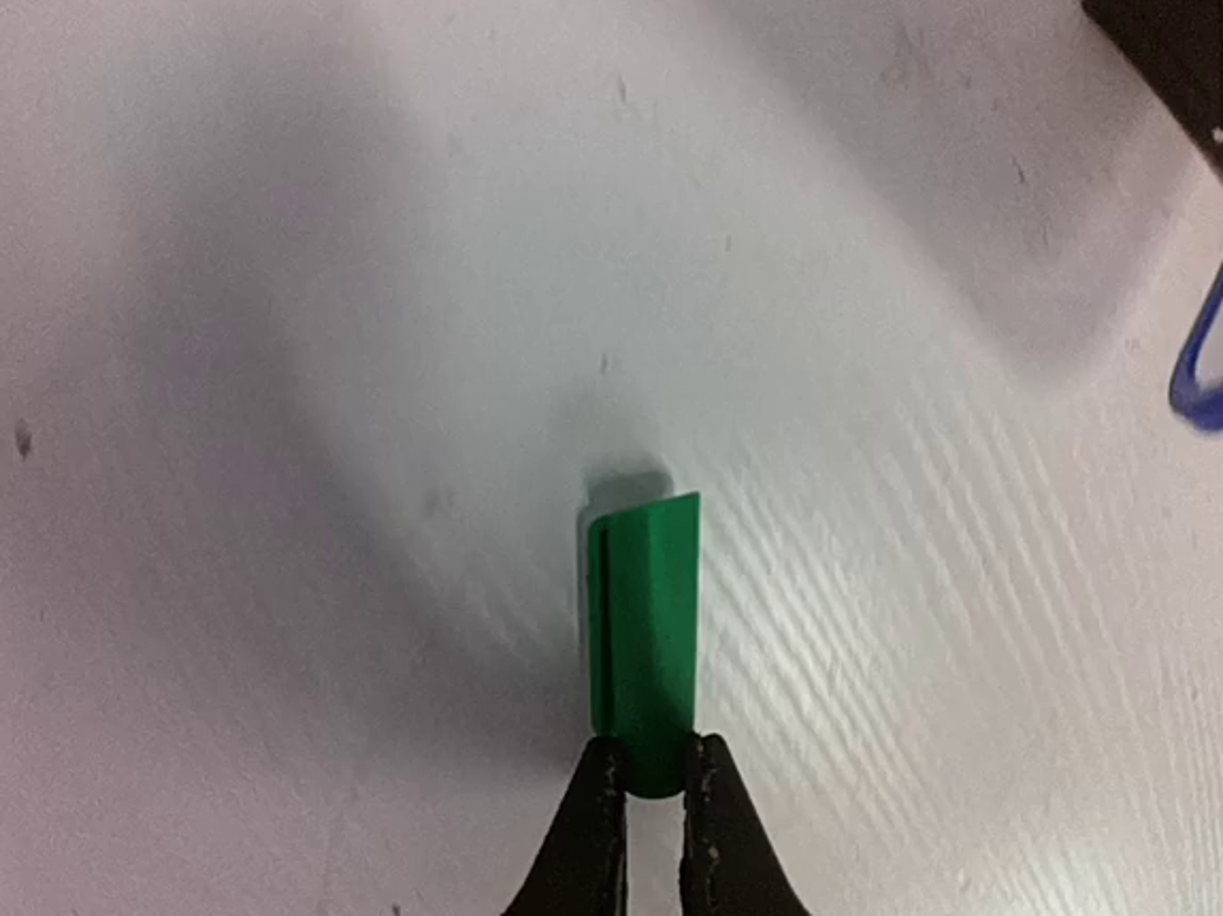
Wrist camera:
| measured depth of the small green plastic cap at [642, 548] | 10 cm |
